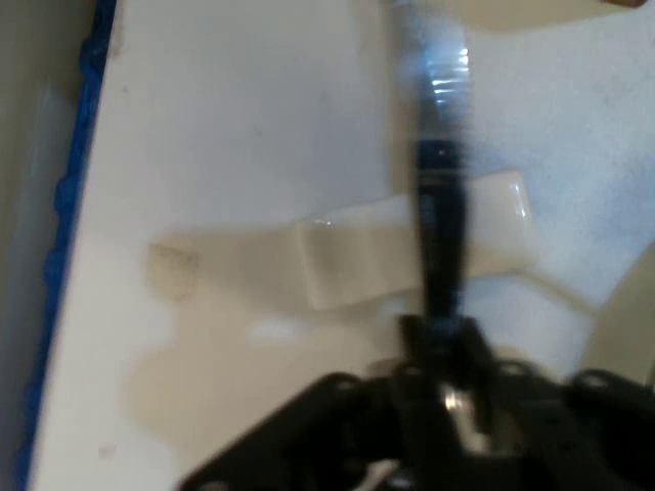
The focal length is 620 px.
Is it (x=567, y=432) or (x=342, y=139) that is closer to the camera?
(x=567, y=432)

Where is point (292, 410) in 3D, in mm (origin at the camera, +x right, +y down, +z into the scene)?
(-7, 33, 125)

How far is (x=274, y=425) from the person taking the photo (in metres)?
0.119

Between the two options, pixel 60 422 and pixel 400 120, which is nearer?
pixel 400 120

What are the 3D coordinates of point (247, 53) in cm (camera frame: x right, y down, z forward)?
(-2.7, -6.5, 21.1)

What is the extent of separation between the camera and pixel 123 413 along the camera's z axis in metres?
0.223

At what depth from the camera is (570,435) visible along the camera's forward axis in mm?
105

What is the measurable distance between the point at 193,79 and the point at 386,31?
0.067 meters

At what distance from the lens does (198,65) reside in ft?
0.700

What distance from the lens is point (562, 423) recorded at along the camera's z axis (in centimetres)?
10.9

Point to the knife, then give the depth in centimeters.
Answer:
[448, 60], 20.3 centimeters

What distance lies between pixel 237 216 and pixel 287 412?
4.05 inches

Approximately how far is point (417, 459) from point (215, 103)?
0.493 ft

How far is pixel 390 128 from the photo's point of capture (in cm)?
20.7

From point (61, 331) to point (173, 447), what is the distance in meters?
0.058

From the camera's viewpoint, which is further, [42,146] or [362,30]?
[42,146]

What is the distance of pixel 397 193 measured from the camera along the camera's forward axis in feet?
0.680

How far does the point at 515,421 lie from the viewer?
0.370 ft
